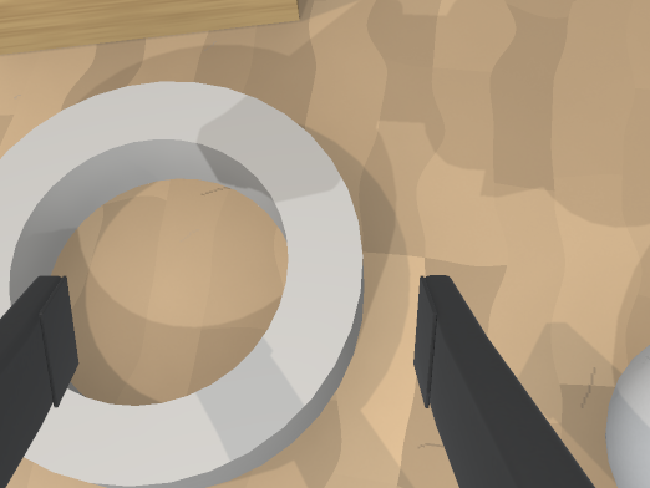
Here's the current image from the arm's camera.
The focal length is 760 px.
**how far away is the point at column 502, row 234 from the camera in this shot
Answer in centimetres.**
Roughly 22.4 centimetres.

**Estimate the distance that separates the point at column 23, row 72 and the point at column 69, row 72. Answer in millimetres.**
It's about 17 millimetres.

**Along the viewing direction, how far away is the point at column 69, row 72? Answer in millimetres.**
Estimated at 257 millimetres.

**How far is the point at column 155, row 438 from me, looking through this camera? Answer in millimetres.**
About 183 millimetres.

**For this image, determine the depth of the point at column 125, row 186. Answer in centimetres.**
Roughly 23.5 centimetres.

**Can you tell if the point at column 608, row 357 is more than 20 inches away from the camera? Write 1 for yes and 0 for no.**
0

